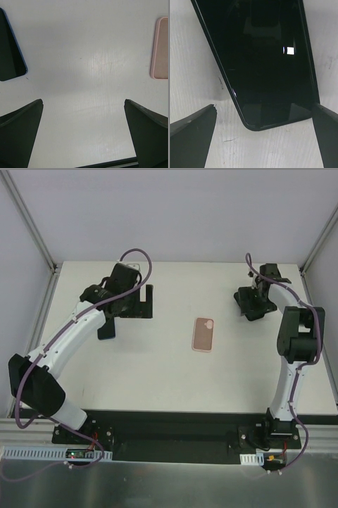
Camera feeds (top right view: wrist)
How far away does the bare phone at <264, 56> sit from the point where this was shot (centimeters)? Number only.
14.0
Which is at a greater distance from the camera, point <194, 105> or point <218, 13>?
point <194, 105>
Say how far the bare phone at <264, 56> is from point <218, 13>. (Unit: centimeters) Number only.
4.9
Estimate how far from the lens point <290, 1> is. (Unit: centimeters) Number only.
12.4
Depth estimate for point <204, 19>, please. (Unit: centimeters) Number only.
13.2
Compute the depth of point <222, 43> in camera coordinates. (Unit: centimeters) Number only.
13.8
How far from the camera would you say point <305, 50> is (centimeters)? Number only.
13.9
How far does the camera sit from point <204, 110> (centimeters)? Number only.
12.7
